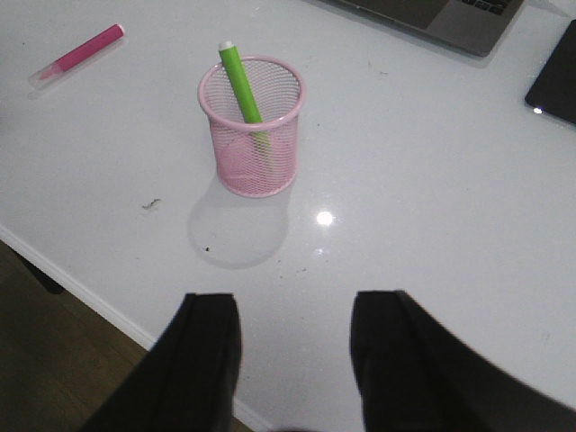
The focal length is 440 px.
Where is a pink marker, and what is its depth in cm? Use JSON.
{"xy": [49, 74], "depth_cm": 51.8}
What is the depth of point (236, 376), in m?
0.105
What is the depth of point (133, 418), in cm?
7.2
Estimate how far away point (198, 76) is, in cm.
52.6
